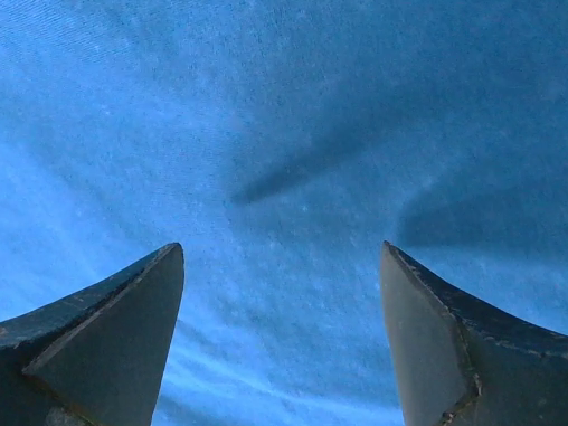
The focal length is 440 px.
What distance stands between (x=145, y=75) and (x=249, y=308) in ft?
0.372

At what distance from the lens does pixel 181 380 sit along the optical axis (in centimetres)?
28.0

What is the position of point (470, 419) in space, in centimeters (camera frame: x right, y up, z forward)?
(3.1, -3.4, 7.2)

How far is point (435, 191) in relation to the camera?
139 millimetres

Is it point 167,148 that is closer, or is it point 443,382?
point 443,382

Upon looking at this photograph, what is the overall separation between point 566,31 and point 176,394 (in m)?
0.289

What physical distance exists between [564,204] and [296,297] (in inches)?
4.31

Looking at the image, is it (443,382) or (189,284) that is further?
(189,284)

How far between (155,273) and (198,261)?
0.270 ft

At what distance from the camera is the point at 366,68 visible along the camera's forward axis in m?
0.124

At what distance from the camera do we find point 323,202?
0.519 feet

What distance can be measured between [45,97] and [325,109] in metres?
0.120

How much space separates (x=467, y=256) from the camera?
14.8 centimetres

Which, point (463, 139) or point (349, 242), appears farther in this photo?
point (349, 242)

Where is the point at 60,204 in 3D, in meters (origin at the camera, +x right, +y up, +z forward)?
(-0.110, 0.005, 0.218)

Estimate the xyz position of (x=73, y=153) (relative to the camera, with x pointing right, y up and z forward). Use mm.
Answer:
(-92, 26, 193)

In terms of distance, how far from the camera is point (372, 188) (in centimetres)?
14.7

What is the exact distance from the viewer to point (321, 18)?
0.121m

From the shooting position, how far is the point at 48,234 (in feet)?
0.781

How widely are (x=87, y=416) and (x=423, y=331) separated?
0.070m

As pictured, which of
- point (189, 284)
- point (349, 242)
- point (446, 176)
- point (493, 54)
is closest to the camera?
point (493, 54)

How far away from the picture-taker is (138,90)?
0.523ft

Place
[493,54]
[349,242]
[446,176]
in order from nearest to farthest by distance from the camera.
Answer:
[493,54] → [446,176] → [349,242]
